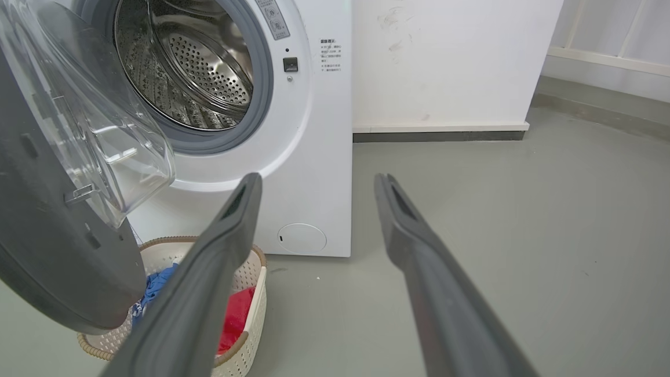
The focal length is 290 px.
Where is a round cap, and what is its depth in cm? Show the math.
Pixel: (302, 238)
Edges: (278, 238), (326, 240)
Apparent size = sqrt((326 - 278)^2 + (240 - 238)^2) = 48 px
True size ≈ 11.2 cm
Distance = focal length * true size / apparent size = 290 * 11.2 / 48 = 67.7 cm
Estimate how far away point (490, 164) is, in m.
0.994
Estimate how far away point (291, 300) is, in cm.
63.7
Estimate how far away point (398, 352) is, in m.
0.535
